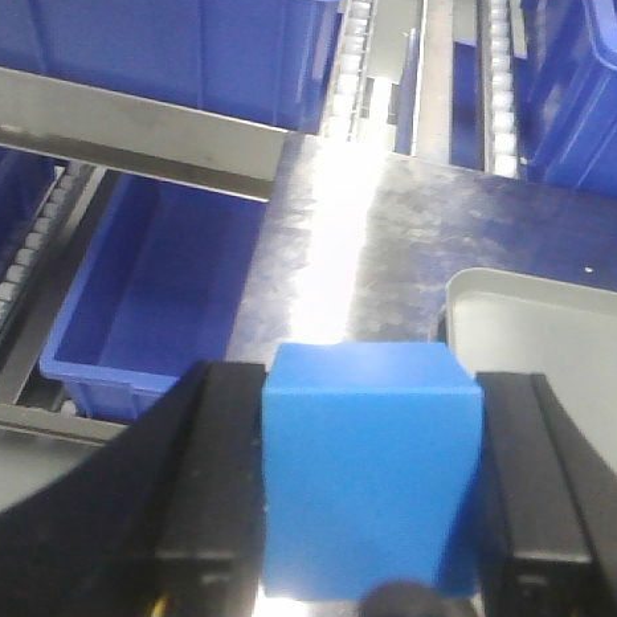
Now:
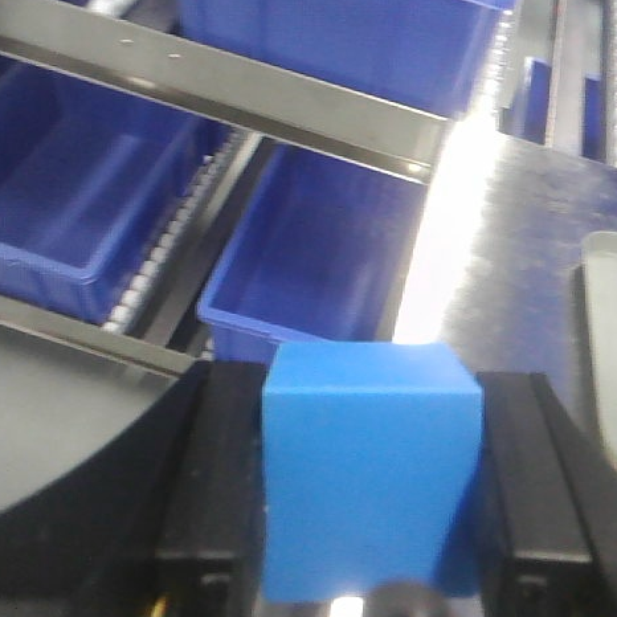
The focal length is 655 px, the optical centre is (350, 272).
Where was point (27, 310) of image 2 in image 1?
out of view
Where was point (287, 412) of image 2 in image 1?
moved
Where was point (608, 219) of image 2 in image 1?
[480, 244]
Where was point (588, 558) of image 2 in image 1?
on the gripper
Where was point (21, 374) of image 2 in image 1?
out of view
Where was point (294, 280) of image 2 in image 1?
[171, 302]
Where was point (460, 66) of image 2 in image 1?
[294, 69]
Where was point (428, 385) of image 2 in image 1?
moved
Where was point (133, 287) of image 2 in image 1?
out of view
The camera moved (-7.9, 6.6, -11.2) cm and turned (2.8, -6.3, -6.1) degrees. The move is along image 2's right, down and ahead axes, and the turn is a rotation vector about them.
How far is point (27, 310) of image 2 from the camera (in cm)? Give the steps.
Match in image 1: out of view, so can't triangulate
Depth by eye ≈ 111.2 cm
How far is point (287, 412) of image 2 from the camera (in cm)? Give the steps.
Match in image 1: it moved, so can't triangulate
Depth by eye ≈ 9.7 cm
